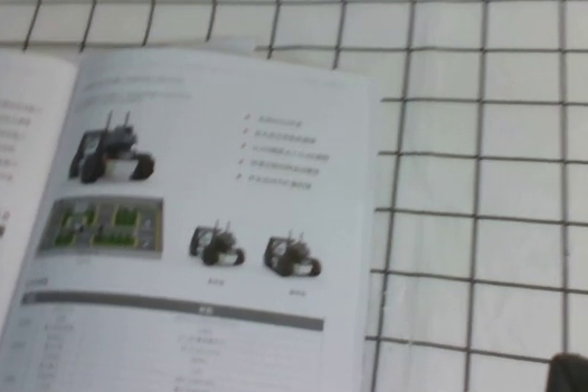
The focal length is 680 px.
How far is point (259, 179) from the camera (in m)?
0.41
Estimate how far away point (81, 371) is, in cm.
36.6
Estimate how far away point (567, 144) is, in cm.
41.8
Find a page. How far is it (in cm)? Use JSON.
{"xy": [181, 276], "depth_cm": 38.5}
